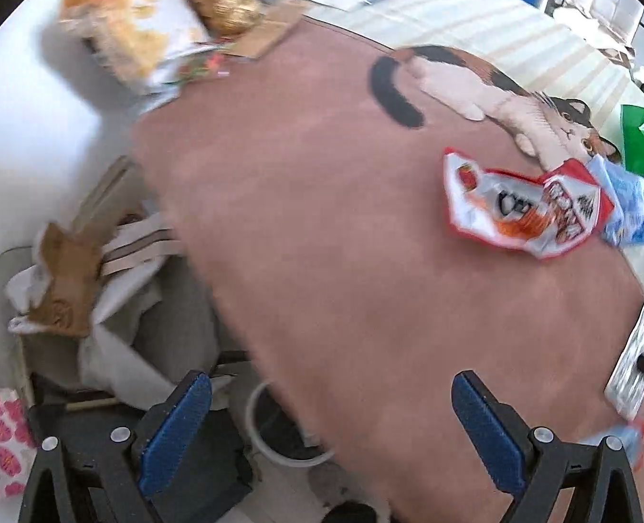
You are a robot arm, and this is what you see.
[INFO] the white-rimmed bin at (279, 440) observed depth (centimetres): 67.0
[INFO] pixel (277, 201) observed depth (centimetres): 24.6
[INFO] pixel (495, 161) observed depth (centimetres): 21.7
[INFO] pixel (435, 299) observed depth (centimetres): 19.9
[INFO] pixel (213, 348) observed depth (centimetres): 55.6
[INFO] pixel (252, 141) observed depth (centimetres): 27.2
